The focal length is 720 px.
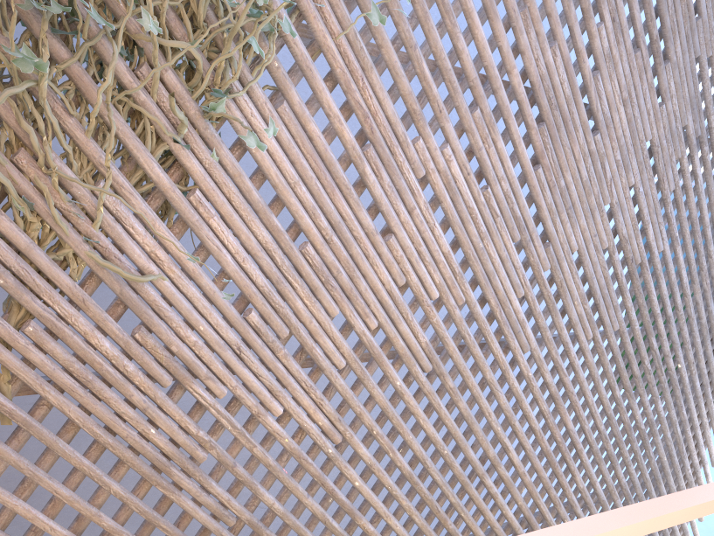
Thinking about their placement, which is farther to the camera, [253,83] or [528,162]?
[528,162]

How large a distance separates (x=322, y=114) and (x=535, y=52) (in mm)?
1253

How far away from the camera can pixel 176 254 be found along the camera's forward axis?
178cm

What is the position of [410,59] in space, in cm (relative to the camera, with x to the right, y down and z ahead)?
(14, -50, 228)

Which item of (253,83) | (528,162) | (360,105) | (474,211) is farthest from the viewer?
(528,162)

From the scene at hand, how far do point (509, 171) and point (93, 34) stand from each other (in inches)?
52.9

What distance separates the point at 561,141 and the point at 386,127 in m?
0.82

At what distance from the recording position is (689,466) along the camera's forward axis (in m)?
3.85

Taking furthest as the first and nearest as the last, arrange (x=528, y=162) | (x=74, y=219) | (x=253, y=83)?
(x=528, y=162) > (x=253, y=83) > (x=74, y=219)

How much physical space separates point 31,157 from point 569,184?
1833 millimetres

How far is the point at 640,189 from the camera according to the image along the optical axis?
3.14 m

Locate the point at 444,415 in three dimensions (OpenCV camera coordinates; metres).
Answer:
(0.30, 0.46, 2.44)

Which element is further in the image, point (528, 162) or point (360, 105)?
point (528, 162)

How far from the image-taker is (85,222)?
1633 millimetres

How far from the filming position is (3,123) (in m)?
1.57

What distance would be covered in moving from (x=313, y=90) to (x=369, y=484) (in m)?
2.38

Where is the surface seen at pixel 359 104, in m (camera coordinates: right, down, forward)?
(0.01, -0.37, 2.14)

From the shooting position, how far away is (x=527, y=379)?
2.77 meters

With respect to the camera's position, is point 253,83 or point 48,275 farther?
point 253,83

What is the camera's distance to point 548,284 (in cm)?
278

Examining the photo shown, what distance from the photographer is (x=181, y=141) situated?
1.79 meters

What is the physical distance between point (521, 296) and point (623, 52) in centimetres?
87

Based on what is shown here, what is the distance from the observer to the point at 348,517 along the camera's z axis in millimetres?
3818
